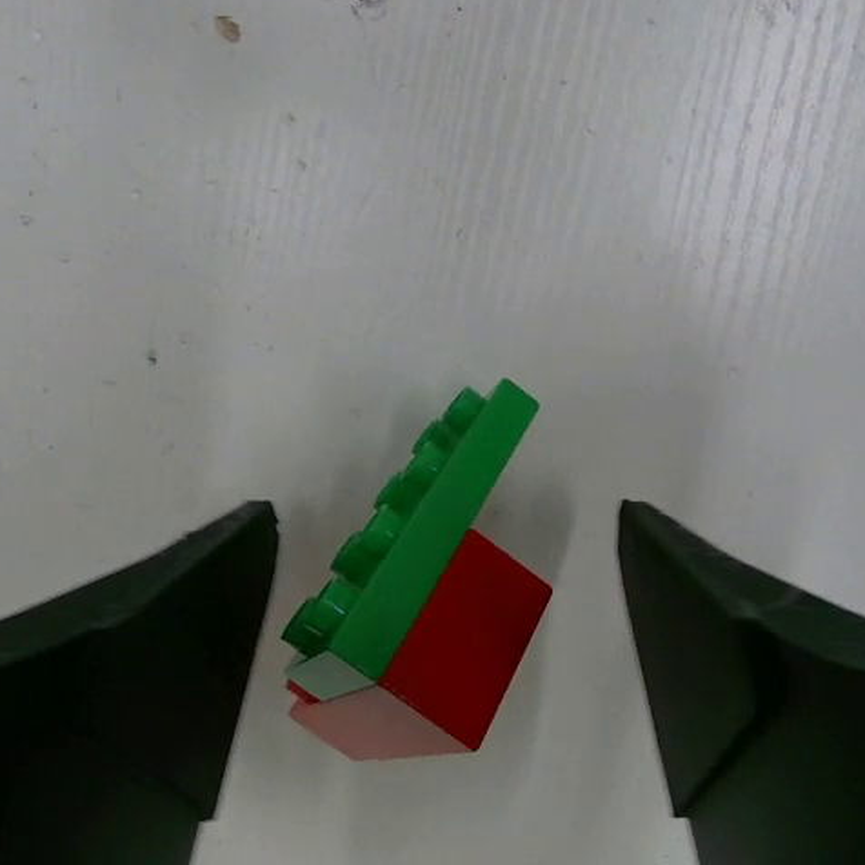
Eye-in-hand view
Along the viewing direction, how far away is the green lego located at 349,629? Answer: About 11.4 centimeters
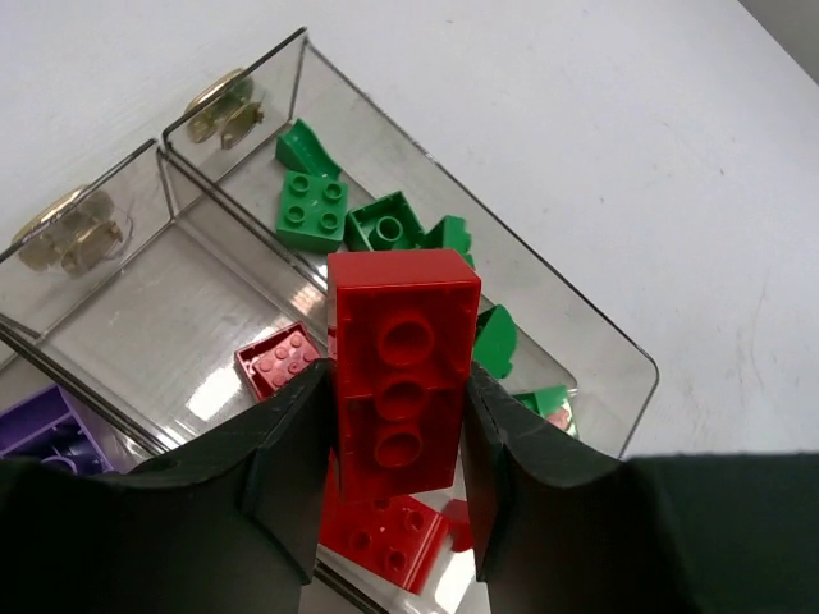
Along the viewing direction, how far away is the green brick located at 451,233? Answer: About 20.8 centimeters
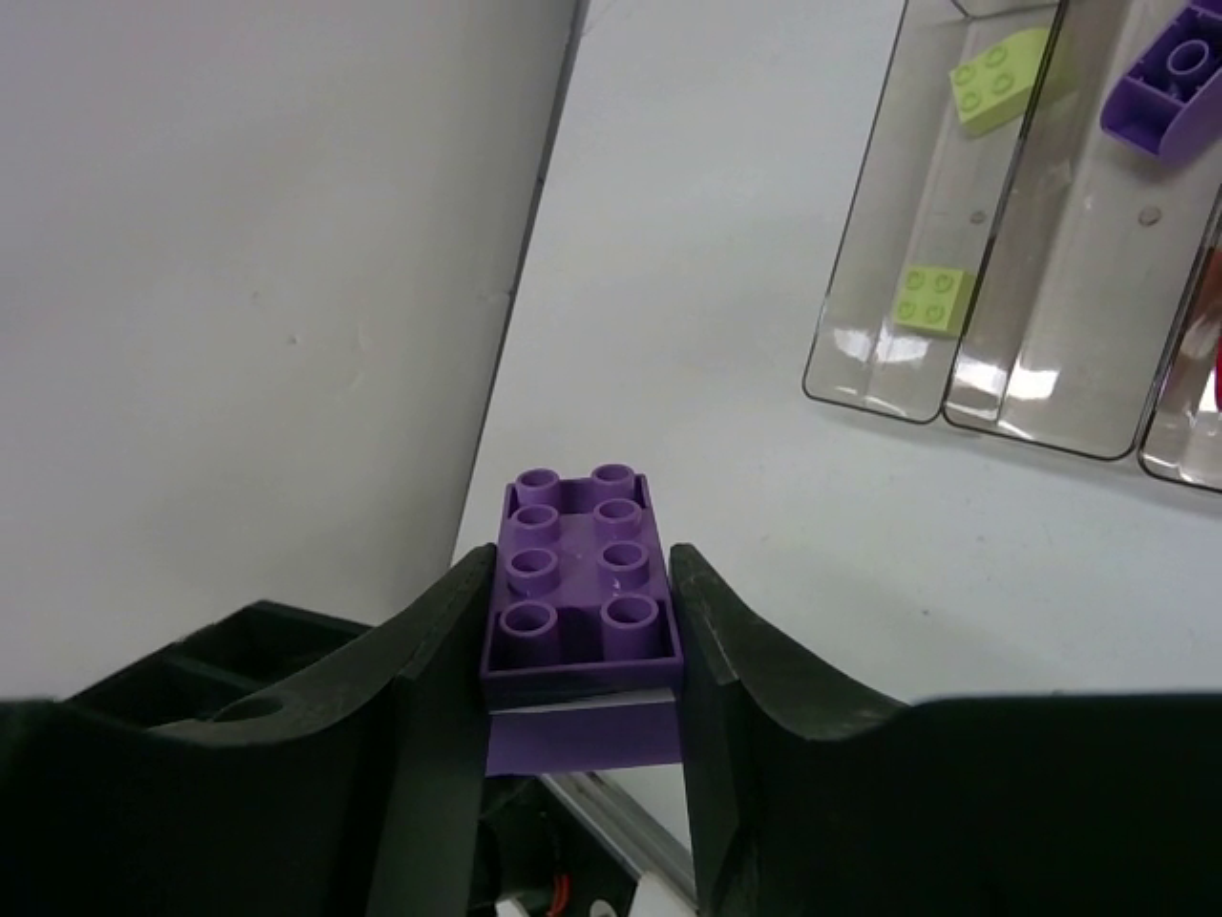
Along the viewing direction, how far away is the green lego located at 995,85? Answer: About 37.3 centimeters
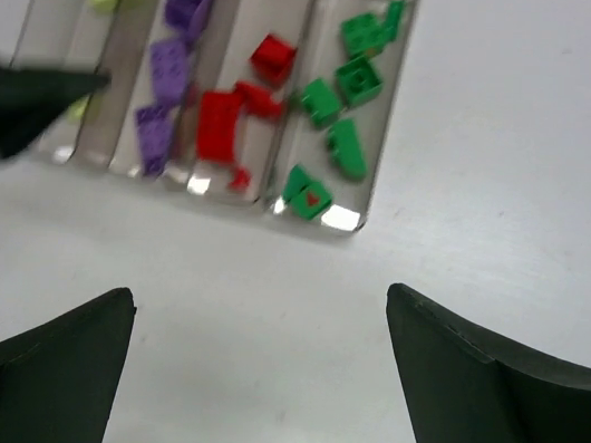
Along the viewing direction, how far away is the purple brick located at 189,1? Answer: About 37.3 centimeters
